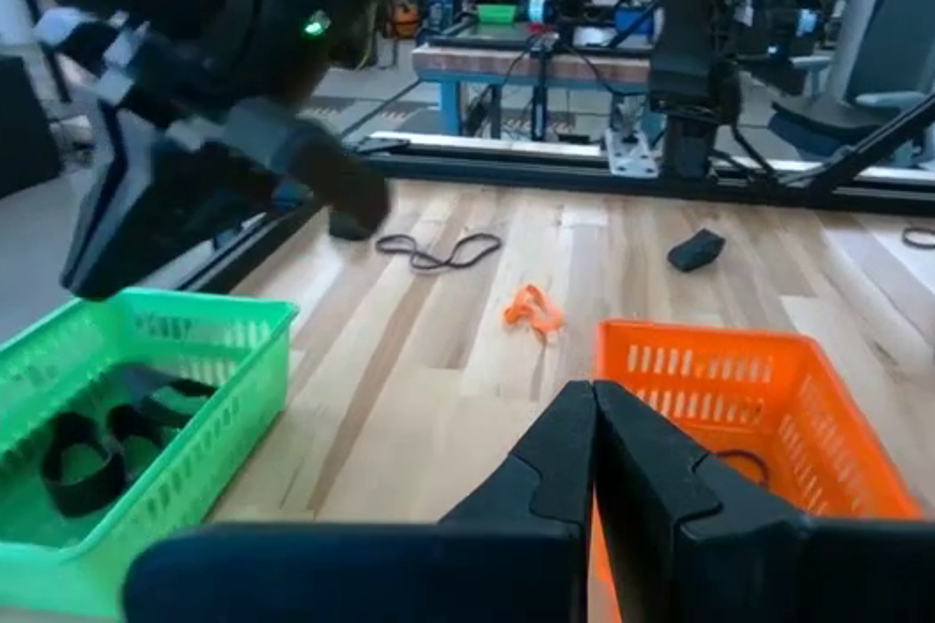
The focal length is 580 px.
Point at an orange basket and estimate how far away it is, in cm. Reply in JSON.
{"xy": [746, 386], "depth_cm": 30.0}
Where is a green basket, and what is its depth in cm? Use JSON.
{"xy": [211, 338], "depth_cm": 30.0}
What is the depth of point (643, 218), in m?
0.573
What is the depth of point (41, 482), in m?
0.254
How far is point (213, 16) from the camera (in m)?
0.201
